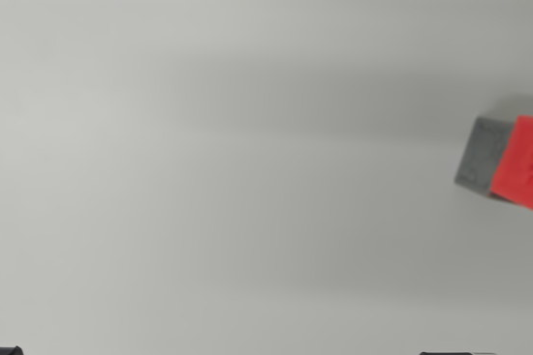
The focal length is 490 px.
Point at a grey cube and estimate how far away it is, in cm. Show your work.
Pixel: (490, 134)
Endpoints: (472, 189), (494, 120)
Apparent size = √((494 − 472)² + (189 − 120)²) = 72 px
Real size ≈ 5.3 cm
Distance = focal length × real size ÷ apparent size = 490 × 5.3 ÷ 72 = 36.1 cm
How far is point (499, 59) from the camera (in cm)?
37.5
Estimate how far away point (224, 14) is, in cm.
36.5
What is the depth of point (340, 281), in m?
0.43
